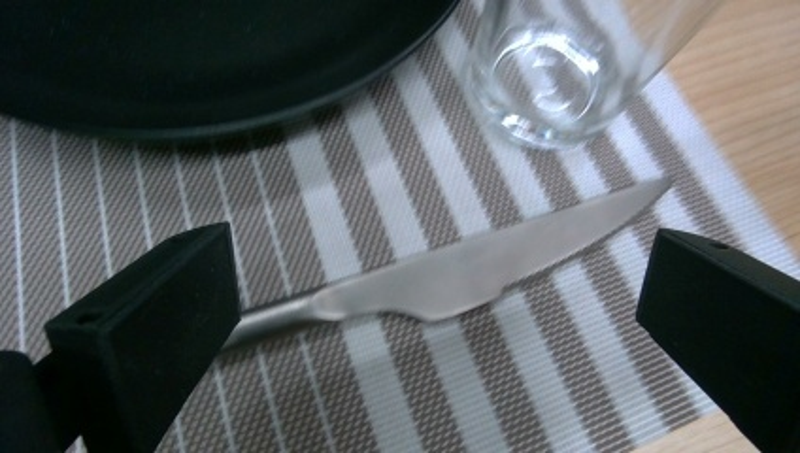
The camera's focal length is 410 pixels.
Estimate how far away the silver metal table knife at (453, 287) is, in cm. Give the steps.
Actual size: about 1.9 cm
Edges: (441, 250), (461, 311)
Size in the image = sqrt((461 - 441)^2 + (311 - 250)^2) = 64 px
Distance from the camera = focal length * actual size / size in the image = 410 * 1.9 / 64 = 12.2 cm
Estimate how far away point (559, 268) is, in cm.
13.3
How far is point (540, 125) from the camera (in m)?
0.134
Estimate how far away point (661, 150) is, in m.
0.150
